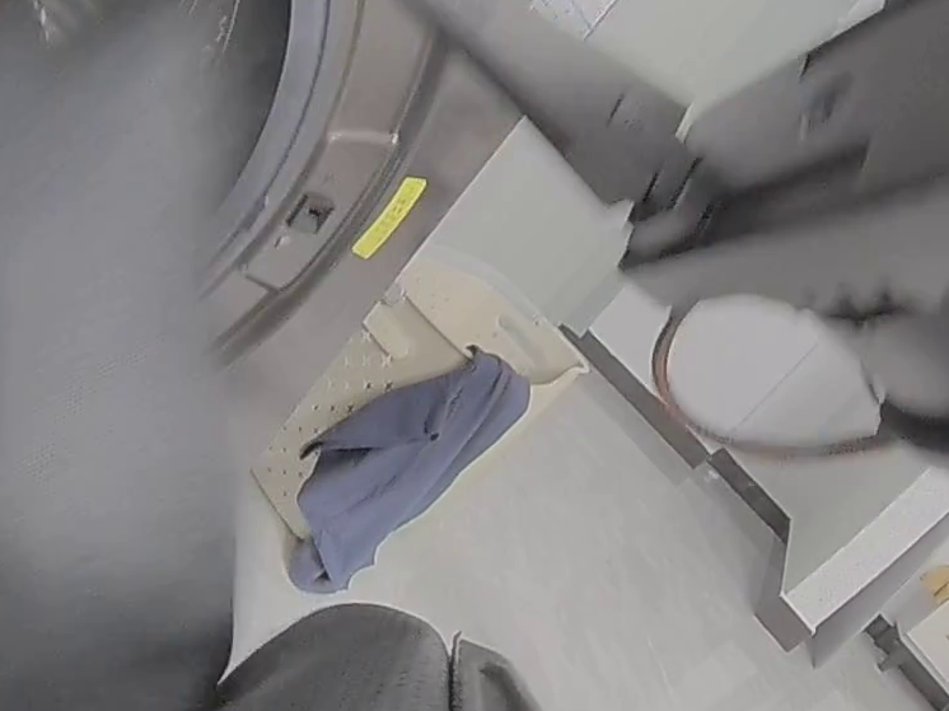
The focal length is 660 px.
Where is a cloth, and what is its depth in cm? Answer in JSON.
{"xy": [393, 455], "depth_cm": 67.4}
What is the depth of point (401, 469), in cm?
67.9
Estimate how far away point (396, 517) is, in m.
0.707
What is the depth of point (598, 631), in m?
1.079
